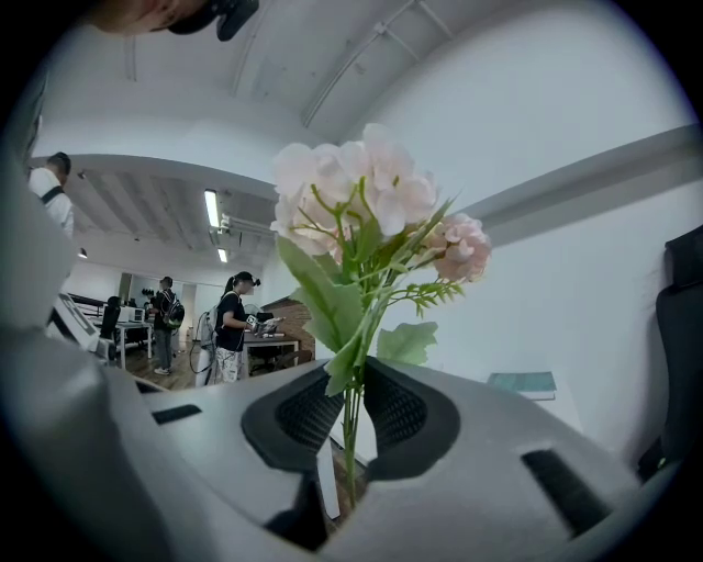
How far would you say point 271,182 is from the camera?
1.194 meters

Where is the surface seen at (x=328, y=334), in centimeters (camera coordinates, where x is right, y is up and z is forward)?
(-1.4, -3.5, 9.7)

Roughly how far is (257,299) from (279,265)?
8.752ft

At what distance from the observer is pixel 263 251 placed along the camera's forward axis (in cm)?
480.7

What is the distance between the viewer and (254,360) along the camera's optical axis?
2678 millimetres

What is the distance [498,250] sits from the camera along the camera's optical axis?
576 millimetres

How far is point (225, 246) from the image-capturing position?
3.679m

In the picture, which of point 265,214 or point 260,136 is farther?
point 265,214

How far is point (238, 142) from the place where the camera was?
1.051 m

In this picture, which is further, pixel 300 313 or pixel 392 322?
pixel 300 313

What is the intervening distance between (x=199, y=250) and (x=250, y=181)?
5249 millimetres

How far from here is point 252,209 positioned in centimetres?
293.8

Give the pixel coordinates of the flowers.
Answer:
[361,209]

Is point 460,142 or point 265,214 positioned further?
point 265,214

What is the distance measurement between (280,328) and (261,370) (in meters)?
0.896

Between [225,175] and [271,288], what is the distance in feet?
10.592

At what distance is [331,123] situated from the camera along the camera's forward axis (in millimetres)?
1490

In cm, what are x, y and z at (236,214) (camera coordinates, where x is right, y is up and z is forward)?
(-250.0, 135.6, 303.2)
